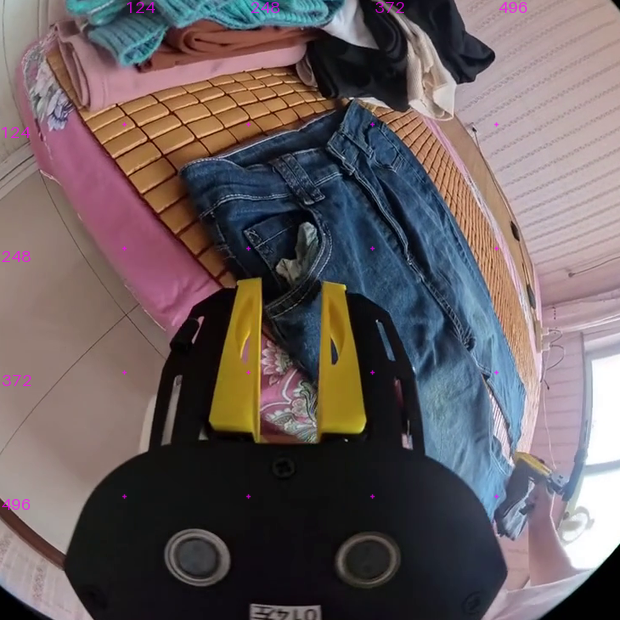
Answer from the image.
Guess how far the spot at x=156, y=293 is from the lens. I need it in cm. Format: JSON {"estimate_cm": 18.5}
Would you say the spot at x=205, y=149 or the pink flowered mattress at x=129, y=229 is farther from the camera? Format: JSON {"estimate": "spot at x=205, y=149"}
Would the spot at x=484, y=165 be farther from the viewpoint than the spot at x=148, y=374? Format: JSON {"estimate": true}
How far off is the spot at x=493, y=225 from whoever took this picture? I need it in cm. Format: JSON {"estimate_cm": 82.6}
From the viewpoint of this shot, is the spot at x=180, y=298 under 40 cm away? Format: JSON {"estimate": true}
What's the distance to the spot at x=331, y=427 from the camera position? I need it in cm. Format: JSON {"estimate_cm": 6.6}
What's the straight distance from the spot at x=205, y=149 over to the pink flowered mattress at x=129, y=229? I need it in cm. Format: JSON {"estimate_cm": 11.0}
